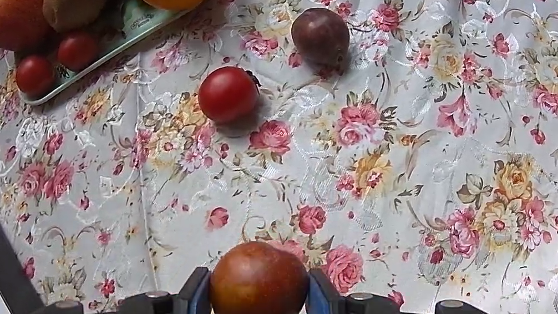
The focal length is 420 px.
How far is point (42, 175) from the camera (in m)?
0.278
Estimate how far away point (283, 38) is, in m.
0.264
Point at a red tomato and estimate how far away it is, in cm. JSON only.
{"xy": [227, 94], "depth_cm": 23.7}
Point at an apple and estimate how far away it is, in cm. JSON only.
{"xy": [11, 11], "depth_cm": 25.9}
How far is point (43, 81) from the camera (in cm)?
28.6
